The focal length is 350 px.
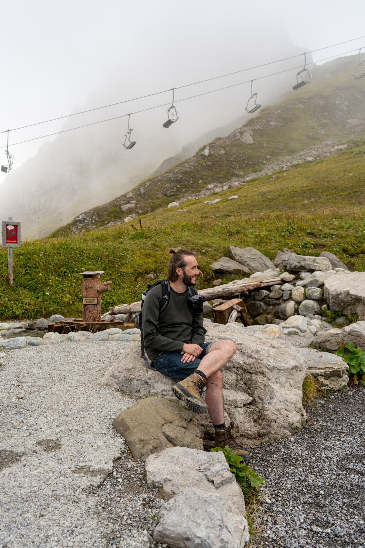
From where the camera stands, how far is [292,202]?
80.4 feet

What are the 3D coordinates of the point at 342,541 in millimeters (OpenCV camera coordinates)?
(1243, 2078, 2758)

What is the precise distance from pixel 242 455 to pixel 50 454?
77.3 inches

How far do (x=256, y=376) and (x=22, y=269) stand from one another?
10.4 m

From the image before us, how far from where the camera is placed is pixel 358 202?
2236 cm

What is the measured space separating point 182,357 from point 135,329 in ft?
16.6

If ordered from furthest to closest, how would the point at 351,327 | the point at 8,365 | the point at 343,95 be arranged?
the point at 343,95 > the point at 351,327 > the point at 8,365

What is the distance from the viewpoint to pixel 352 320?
9.86m

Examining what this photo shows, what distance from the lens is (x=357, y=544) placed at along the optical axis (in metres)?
2.73

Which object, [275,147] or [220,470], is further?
[275,147]

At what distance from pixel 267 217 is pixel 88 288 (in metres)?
13.3

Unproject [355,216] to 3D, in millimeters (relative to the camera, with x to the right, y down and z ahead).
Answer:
(8993, -2963, 18406)

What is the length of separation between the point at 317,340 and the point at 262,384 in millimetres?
3043

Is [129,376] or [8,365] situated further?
[8,365]

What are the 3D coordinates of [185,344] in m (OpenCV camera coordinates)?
(0.04, 0.84, 4.24)

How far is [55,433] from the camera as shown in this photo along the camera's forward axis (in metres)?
3.64

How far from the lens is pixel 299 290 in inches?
452

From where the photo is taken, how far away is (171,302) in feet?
14.4

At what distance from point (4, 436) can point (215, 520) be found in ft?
7.54

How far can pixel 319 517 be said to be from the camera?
9.87 ft

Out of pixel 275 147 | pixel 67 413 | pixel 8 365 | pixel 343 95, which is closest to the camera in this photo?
pixel 67 413

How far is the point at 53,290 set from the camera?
12016mm

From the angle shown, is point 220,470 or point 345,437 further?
point 345,437
